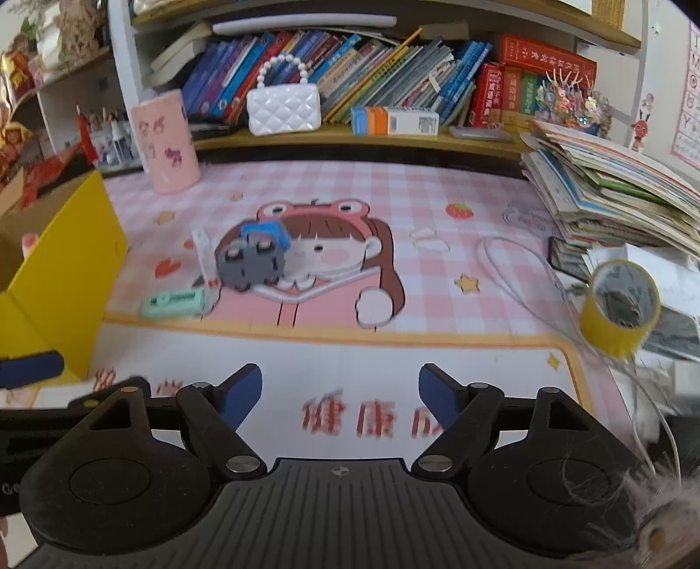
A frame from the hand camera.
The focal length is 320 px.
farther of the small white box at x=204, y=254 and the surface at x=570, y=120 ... the surface at x=570, y=120
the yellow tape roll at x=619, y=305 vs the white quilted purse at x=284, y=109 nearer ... the yellow tape roll
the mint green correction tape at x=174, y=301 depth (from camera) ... 273 mm
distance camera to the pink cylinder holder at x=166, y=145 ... 412 mm
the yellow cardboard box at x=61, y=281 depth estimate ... 212 mm
